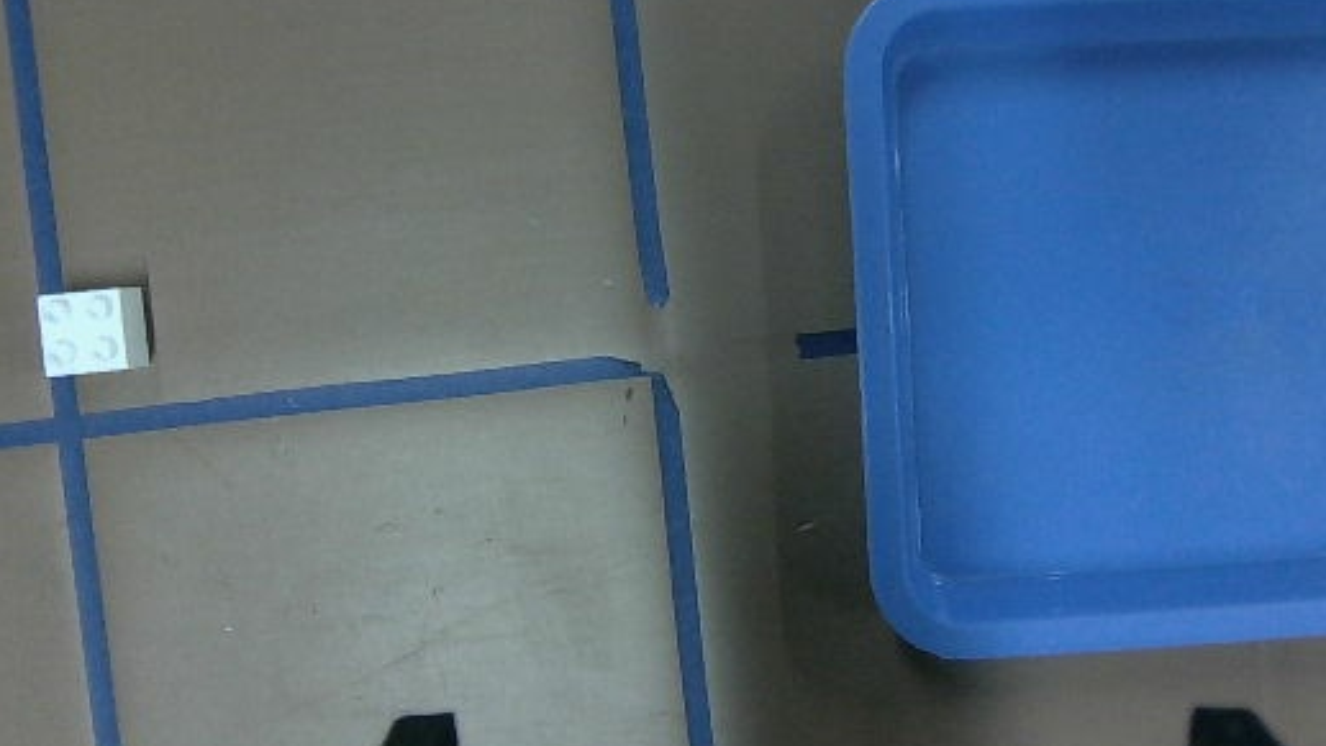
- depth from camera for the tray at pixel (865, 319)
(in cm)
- 45.6 centimetres.
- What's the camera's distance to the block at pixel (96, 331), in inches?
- 18.7 inches.
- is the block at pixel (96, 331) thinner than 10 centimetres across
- Yes.
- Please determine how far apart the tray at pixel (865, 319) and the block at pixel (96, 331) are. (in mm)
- 307 millimetres.
